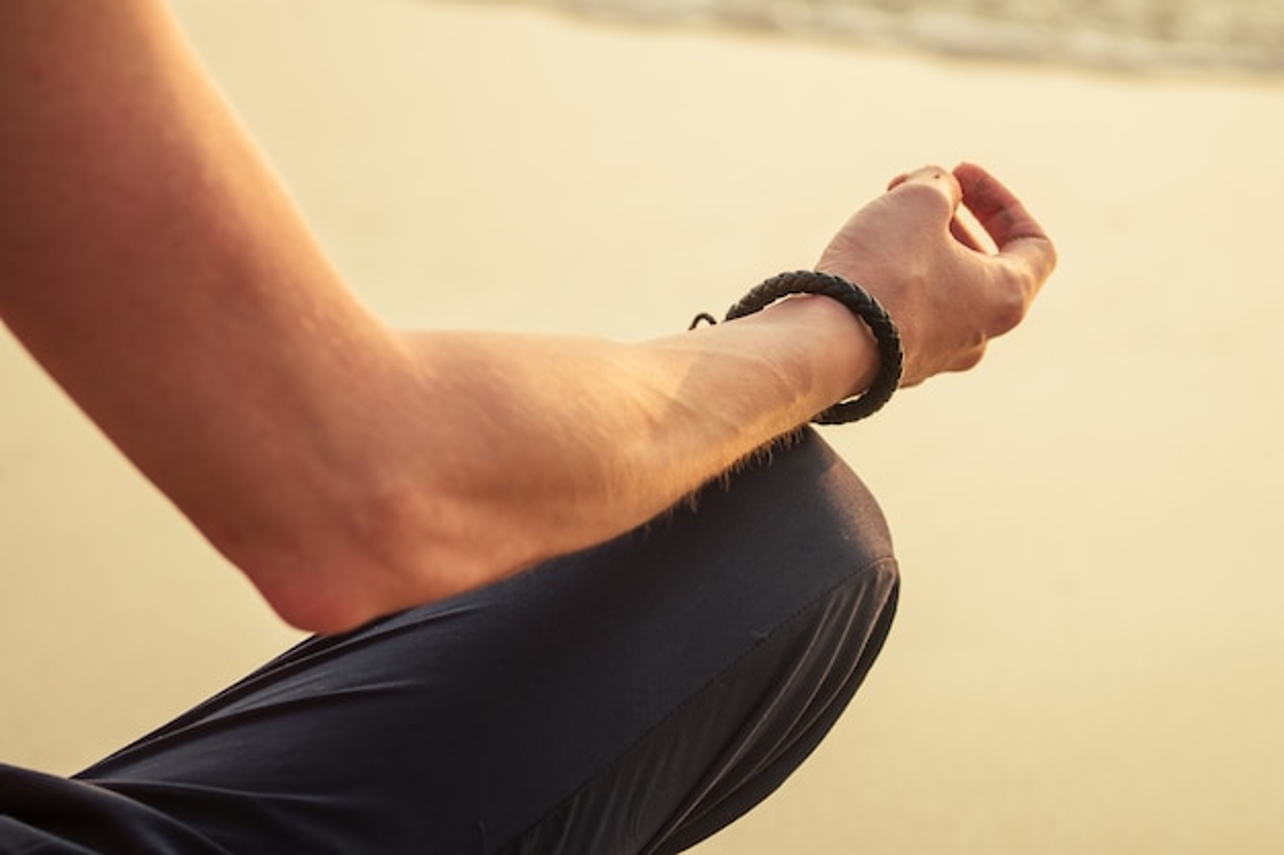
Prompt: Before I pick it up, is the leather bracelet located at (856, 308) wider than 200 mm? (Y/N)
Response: N.

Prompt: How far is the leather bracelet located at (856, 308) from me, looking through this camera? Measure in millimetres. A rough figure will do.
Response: 1024

